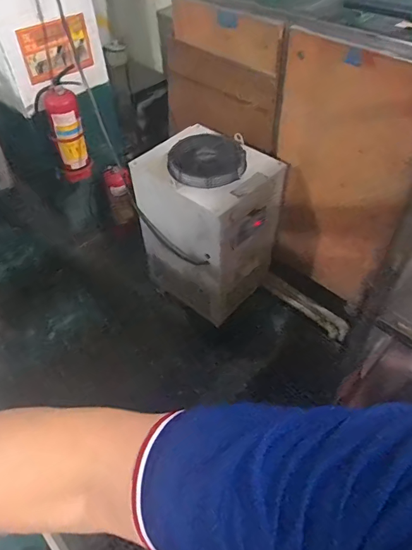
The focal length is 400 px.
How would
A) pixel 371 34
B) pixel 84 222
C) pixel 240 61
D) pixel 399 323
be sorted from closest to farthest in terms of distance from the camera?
1. pixel 399 323
2. pixel 371 34
3. pixel 240 61
4. pixel 84 222

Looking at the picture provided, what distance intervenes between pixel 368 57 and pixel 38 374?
1.61 meters

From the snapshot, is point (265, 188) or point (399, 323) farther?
point (265, 188)

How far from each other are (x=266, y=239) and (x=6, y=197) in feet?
5.48

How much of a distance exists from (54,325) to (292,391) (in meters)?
1.12

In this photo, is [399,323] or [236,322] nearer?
[399,323]

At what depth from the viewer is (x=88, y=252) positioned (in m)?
2.05

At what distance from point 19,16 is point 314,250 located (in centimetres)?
134.8

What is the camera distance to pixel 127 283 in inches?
81.50

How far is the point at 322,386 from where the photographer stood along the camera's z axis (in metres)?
1.52

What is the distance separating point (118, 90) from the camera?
2.10m

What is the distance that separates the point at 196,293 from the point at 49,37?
1112 mm

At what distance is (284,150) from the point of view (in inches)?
59.02

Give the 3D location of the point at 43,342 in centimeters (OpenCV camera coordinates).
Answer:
(-72.0, 30.0, 179.0)

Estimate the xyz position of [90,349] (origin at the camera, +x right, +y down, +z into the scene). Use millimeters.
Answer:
(-489, 315, 1715)

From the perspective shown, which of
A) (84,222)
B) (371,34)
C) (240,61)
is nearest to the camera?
(371,34)

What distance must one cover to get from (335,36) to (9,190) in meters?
1.92

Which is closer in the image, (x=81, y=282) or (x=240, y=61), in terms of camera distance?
(x=240, y=61)

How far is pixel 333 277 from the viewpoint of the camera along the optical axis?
157.4 centimetres

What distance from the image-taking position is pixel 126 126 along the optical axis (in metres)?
2.21

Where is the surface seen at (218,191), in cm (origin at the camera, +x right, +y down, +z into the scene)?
(4.4, -28.4, 138.2)

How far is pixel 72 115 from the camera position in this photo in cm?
159.7

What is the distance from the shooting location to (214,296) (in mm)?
1610
